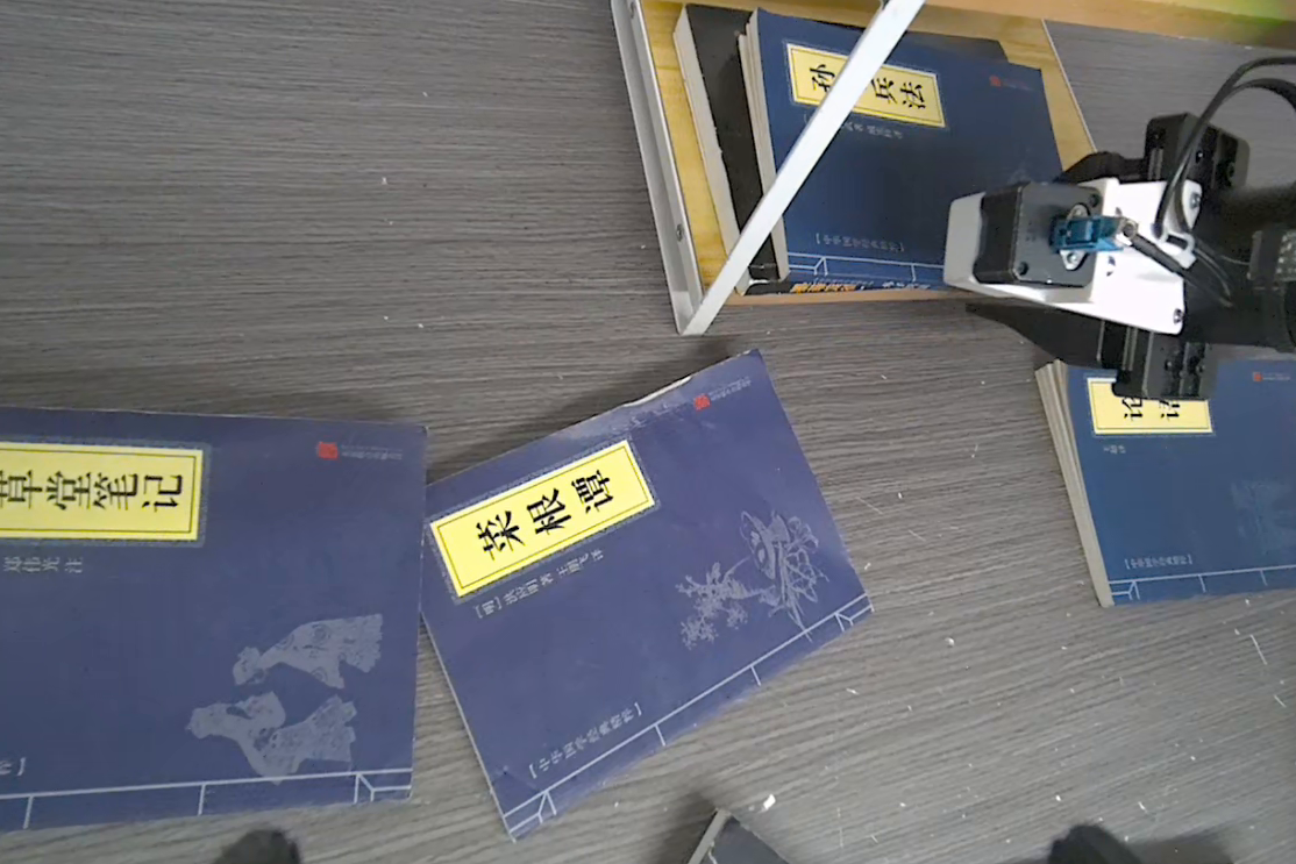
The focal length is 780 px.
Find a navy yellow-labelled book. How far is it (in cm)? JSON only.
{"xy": [635, 566], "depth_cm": 33.6}
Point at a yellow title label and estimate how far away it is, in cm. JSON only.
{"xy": [550, 513], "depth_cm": 33.1}
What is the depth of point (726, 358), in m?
0.400
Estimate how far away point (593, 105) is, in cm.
42.7
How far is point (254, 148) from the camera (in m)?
0.357
